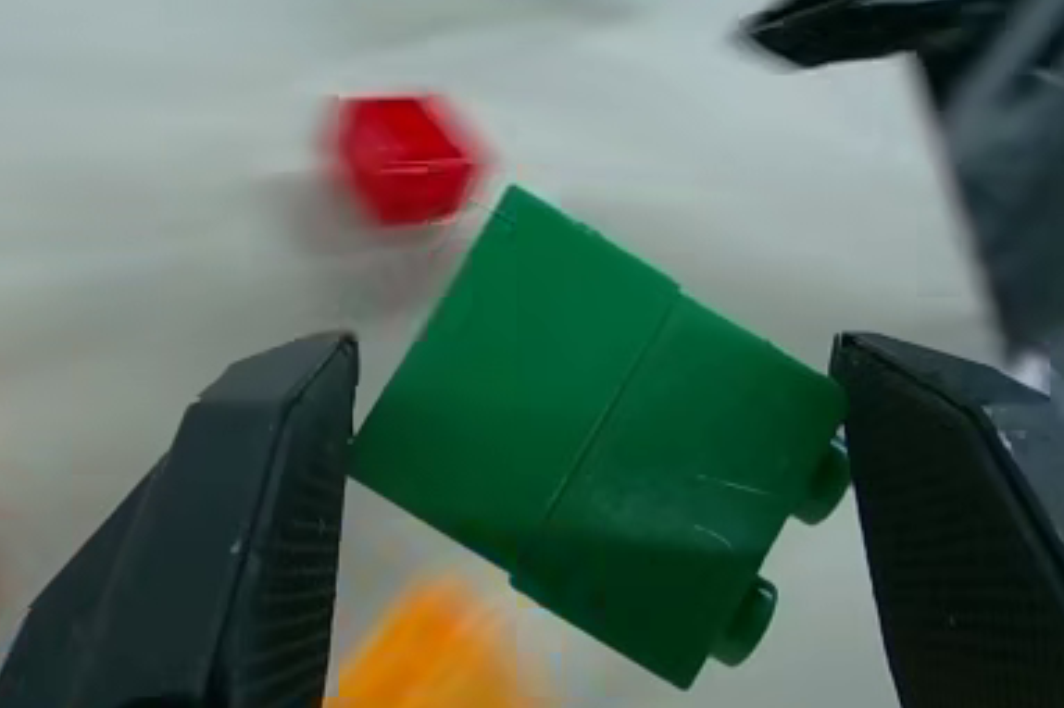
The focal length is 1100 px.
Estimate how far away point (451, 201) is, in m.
0.286
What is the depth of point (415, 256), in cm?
27.1
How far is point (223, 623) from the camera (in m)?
0.062
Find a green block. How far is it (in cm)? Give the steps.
Pixel: (604, 434)
Edges: (422, 329), (770, 542)
Apparent size = sqrt((770 - 422)**2 + (542 - 329)**2) = 408 px
Actual size ~ 3.7 cm
Distance = focal length * actual size / apparent size = 1100 * 3.7 / 408 = 10.0 cm
